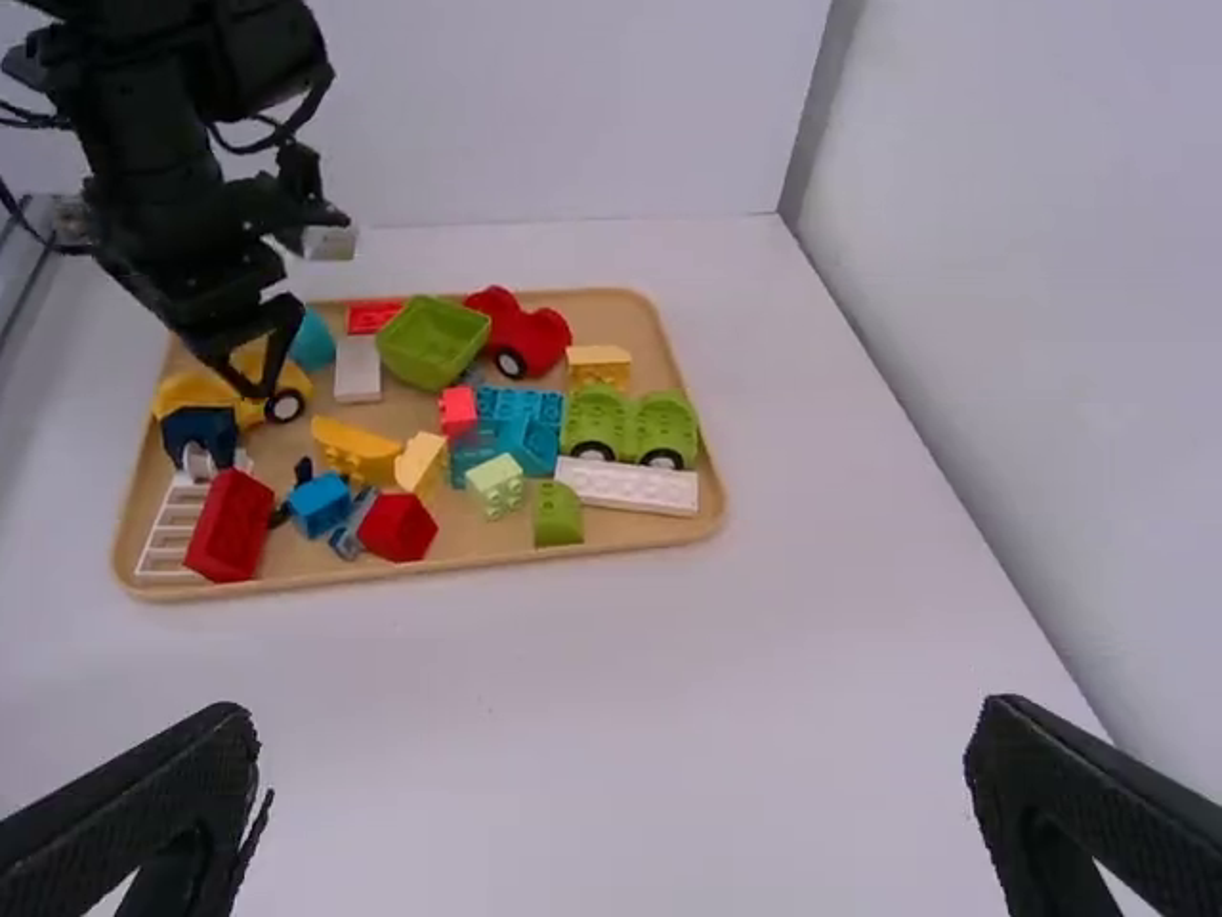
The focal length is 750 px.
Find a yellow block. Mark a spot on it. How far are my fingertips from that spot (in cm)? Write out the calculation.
Where the fingertips would meet: pixel (618, 742), depth ≈ 9.5 cm
Yellow block: pixel (358, 453), depth ≈ 46.9 cm
Forward = object depth − fingertip depth = 46.9 − 9.5 = 37.4 cm
Right of the fingertips ≈ -16.1 cm
Down from the fingertips ≈ -4.3 cm
Straight-line distance = √(forward² + right² + down²) = √(37.4² + (-16.1)² + (-4.3)²) = 40.9 cm
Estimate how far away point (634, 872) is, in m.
0.359
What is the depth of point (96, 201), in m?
0.381
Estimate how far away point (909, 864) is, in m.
0.373
